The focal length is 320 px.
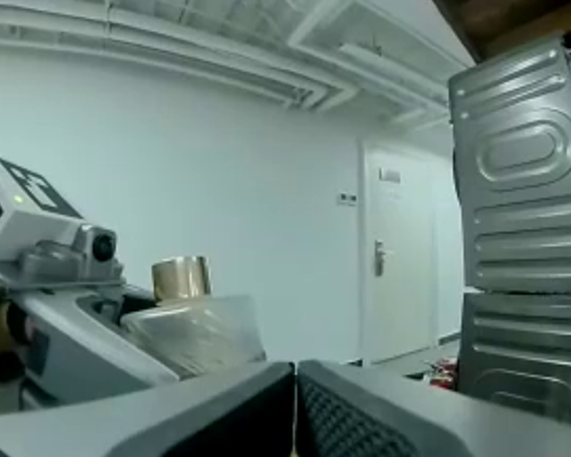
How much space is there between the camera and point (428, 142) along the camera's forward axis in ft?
10.580

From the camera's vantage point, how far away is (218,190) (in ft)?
7.054

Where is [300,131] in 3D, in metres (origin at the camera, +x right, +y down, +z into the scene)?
(0.117, -0.782, 2.494)

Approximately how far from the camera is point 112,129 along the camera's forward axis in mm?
1838

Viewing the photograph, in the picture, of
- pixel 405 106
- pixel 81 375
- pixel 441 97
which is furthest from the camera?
pixel 405 106

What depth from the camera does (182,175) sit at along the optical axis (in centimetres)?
204.1

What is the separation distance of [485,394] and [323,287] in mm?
1634

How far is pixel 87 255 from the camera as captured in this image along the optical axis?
17.9 cm

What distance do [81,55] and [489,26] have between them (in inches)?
97.40

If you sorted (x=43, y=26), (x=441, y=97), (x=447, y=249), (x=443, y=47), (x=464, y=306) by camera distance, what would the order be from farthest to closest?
1. (x=447, y=249)
2. (x=441, y=97)
3. (x=443, y=47)
4. (x=43, y=26)
5. (x=464, y=306)

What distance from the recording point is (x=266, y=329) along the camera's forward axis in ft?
7.399

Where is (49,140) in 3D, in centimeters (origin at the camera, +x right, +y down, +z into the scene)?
(-144.6, -52.1, 166.3)

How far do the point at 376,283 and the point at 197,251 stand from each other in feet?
5.215

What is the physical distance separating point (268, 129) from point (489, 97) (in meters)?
1.674

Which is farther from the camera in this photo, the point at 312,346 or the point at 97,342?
the point at 312,346

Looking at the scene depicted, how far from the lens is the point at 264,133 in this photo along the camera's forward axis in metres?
2.340

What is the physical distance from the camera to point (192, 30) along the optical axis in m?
1.633

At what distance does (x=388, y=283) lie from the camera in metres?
2.843

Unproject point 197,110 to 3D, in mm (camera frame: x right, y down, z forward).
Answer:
(-622, -817, 2100)

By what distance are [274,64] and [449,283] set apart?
2.893m

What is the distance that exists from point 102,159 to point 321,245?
168.8 cm

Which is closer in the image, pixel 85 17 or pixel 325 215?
pixel 85 17

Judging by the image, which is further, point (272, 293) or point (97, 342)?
point (272, 293)
